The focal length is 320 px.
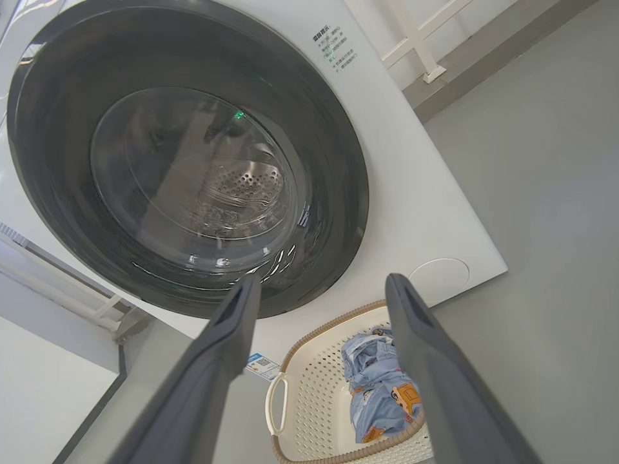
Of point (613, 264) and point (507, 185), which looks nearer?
point (613, 264)

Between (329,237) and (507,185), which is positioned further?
(507,185)

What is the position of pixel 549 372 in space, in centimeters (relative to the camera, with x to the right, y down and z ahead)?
(31.2, 18.3, 39.4)

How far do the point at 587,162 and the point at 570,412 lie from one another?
1.431 ft

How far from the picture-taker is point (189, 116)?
0.394m

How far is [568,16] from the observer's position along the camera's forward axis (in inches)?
32.89

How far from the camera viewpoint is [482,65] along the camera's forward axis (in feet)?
3.008

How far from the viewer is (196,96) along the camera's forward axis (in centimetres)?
36.6

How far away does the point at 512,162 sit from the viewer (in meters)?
0.669

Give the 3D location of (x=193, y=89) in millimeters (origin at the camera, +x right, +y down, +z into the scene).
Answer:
(-130, -159, 351)

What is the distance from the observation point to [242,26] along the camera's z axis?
29.0 cm

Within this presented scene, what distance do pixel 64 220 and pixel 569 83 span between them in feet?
3.437

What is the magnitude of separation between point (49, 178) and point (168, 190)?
149 mm

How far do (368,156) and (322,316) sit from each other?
0.312 meters

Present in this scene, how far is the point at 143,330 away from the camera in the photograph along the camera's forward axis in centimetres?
158.3

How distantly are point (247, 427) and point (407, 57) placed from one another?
3.787 feet

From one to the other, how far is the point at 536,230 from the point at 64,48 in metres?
0.706

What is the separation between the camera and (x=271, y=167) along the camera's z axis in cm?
43.8

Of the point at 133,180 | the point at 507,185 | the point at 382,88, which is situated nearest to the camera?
the point at 382,88

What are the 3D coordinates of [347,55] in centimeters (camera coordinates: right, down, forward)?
(4.0, -18.6, 32.7)

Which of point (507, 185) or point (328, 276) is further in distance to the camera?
point (507, 185)

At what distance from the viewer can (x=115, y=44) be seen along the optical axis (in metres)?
0.310

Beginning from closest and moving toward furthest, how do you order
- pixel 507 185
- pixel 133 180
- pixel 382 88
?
pixel 382 88 < pixel 133 180 < pixel 507 185
